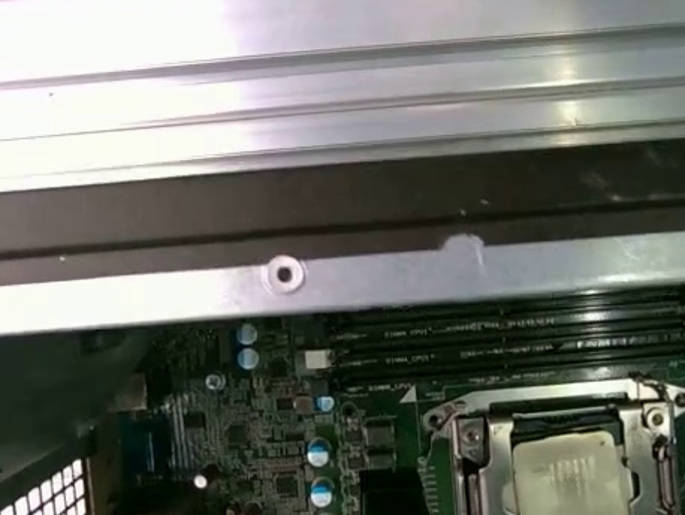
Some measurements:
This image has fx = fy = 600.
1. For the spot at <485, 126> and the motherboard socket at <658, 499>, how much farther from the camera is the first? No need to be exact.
Around 4 cm
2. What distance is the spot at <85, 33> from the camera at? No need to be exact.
Around 25 cm
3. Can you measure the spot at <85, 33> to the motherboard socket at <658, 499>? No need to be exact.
Around 29 cm
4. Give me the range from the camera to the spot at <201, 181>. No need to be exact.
Around 8 cm
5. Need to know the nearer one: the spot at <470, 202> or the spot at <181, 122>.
The spot at <470, 202>
